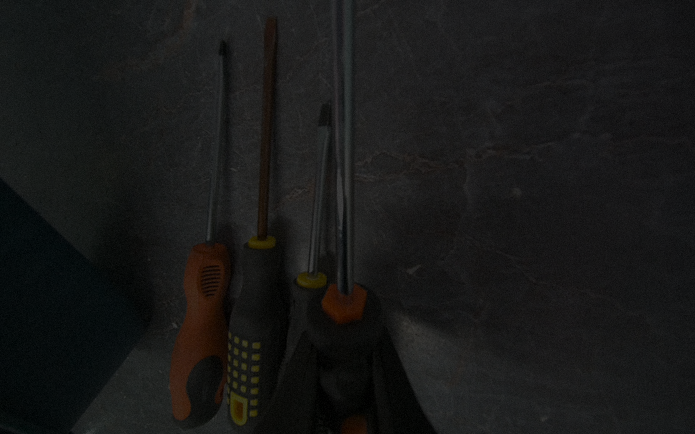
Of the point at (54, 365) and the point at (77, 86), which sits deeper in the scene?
When the point at (54, 365) and the point at (77, 86) are compared by camera distance, the farther is the point at (77, 86).
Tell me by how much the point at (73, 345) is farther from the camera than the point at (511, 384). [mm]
Subtracting the depth of the point at (511, 384) from that of the point at (73, 345) gives 33 millimetres.
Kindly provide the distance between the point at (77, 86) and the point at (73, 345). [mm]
The distance from the point at (77, 86) to the point at (73, 345) is 164 millimetres.
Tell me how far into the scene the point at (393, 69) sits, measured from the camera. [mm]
Measured from the camera, the point at (393, 69) is 96 millimetres away.
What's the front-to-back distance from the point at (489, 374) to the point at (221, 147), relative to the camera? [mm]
Behind the point at (489, 374), at a greater camera distance, sits the point at (221, 147), by 28 millimetres.
